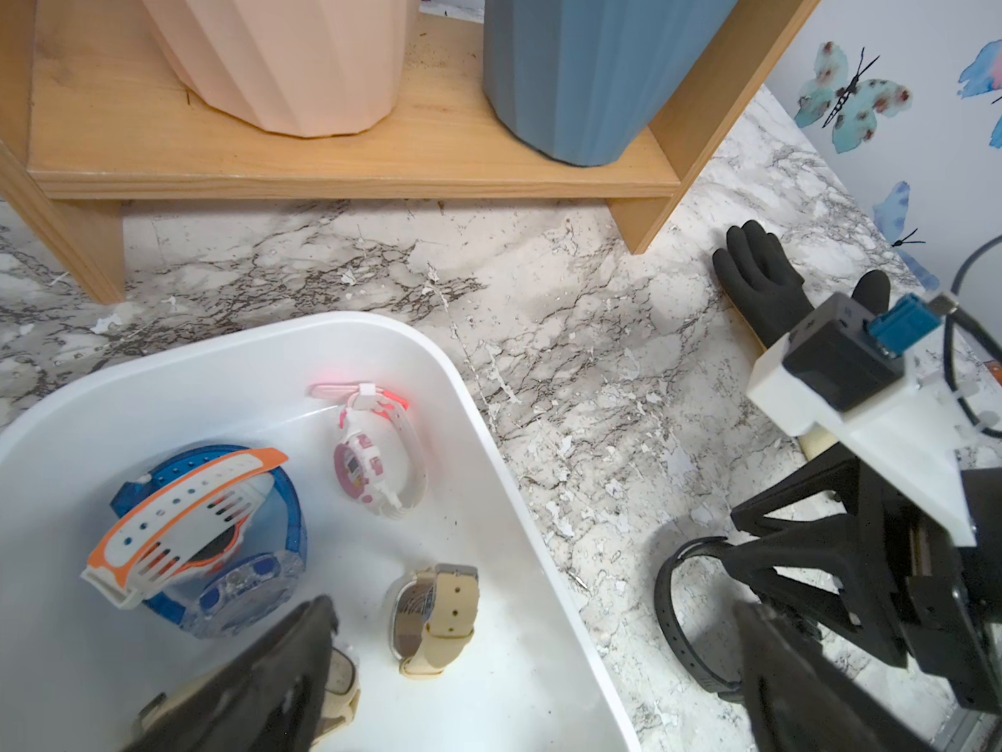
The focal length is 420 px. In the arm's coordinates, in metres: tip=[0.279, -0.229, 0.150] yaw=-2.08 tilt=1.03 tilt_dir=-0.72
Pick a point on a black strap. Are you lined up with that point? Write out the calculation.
Black strap: pixel (706, 546)
Where the gripper would land, going straight down: (473, 630)
Gap right in the image: about 0.149 m
Gap up in the image: about 0.042 m
Image right, in the arm's axes = (cos(yaw), sin(yaw)) = (cos(-2.08), sin(-2.08)) = (-0.487, -0.873)
Image up, in the arm's axes = (-sin(yaw), cos(yaw)) = (0.873, -0.487)
Move = gap right * image right + gap up * image up = 0.149 * (-0.487, -0.873) + 0.042 * (0.873, -0.487) = (-0.036, -0.151) m
Target = tip + move = (0.279, -0.229) + (-0.036, -0.151) = (0.243, -0.380) m
Length of the move = sqrt((-0.036)^2 + (-0.151)^2) = 0.155 m
Lined up (within 0.02 m)? 0.155 >= 0.02, so no
